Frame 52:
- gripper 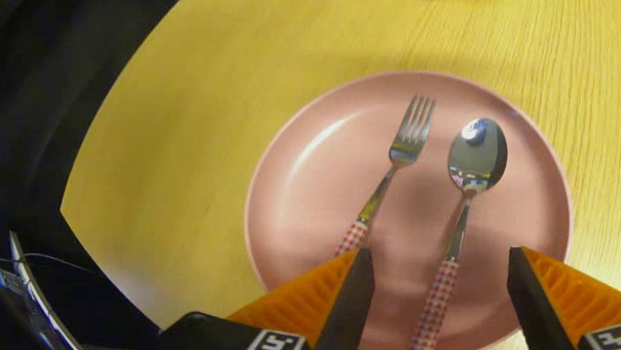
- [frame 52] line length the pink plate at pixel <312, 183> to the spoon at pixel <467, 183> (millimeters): 101
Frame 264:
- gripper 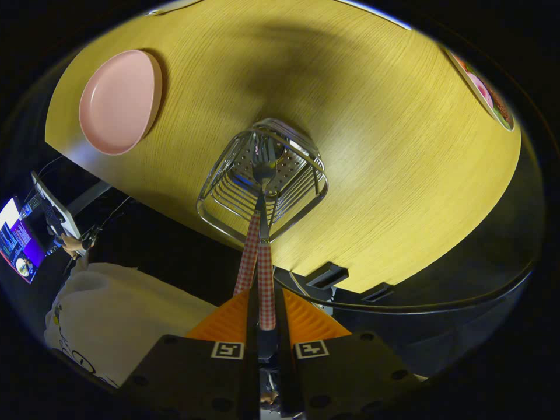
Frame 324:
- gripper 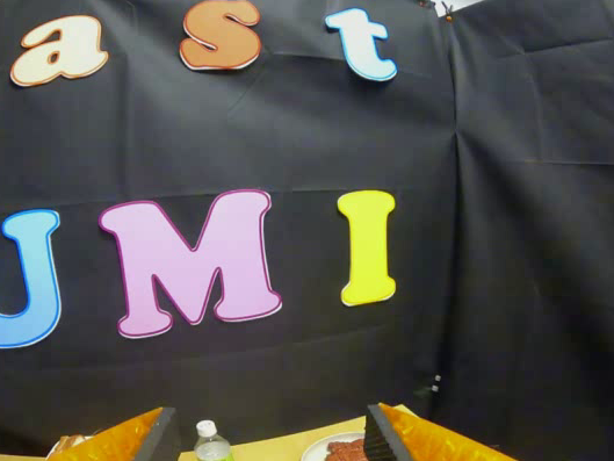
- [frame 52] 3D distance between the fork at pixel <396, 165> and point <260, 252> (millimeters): 111
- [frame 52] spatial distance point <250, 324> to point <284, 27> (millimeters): 314
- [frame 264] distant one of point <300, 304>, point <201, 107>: point <201, 107>
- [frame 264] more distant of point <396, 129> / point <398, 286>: point <398, 286>
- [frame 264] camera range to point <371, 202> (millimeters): 231
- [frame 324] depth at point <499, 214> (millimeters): 899
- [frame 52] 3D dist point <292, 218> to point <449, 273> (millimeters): 107
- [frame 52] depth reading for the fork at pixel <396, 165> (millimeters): 208
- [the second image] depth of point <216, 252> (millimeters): 315
